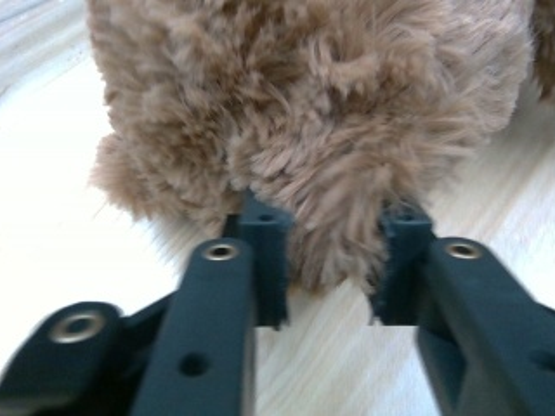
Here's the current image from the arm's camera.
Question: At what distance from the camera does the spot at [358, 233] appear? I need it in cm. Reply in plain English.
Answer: From the viewpoint of this photo, the spot at [358, 233] is 9.0 cm away.

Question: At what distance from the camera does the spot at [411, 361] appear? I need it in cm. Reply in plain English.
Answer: From the viewpoint of this photo, the spot at [411, 361] is 13.7 cm away.

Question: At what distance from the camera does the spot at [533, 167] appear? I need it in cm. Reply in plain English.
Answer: From the viewpoint of this photo, the spot at [533, 167] is 17.6 cm away.

